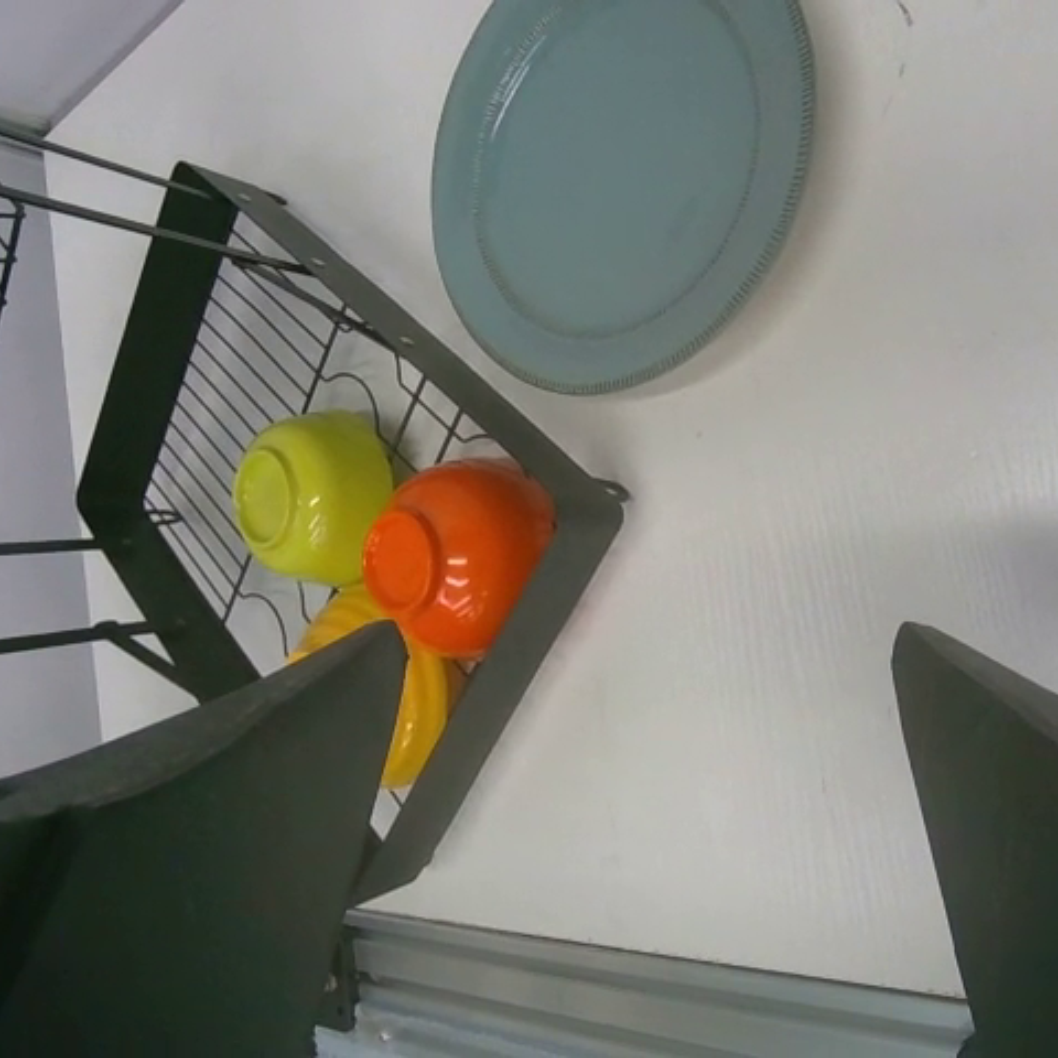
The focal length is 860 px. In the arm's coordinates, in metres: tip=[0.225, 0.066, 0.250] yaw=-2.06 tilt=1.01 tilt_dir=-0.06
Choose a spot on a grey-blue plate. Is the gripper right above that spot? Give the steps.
Grey-blue plate: pixel (624, 142)
Where the gripper would land: (975, 578)
Offset right in the image ≈ -0.152 m
Offset up in the image ≈ 0.205 m
Image right, in the arm's axes = (cos(yaw), sin(yaw)) = (cos(-2.06), sin(-2.06)) = (-0.470, -0.883)
Image up, in the arm's axes = (-sin(yaw), cos(yaw)) = (0.883, -0.470)
Move = offset right × image right + offset up × image up = -0.152 × (-0.470, -0.883) + 0.205 × (0.883, -0.470) = (0.252, 0.038) m
New position = tip + move = (0.225, 0.066) + (0.252, 0.038) = (0.477, 0.104) m
Distance to move = √(0.252² + 0.038²) = 0.255 m
Lined up (within 0.02 m)? 0.255 ≥ 0.02, so no
